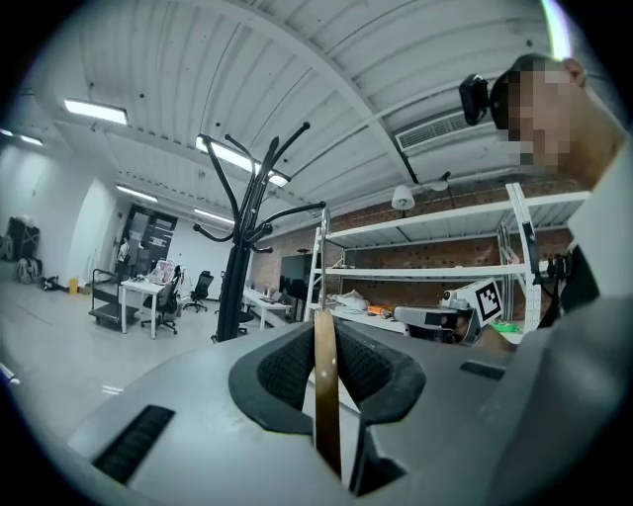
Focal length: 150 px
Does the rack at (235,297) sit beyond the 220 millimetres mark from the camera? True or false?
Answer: True
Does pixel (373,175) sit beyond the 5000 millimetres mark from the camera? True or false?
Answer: False
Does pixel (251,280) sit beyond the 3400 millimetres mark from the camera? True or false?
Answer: True
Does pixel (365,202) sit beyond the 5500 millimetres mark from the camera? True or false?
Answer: False
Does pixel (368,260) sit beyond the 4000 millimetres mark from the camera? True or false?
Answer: False
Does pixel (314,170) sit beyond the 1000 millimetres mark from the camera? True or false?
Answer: True
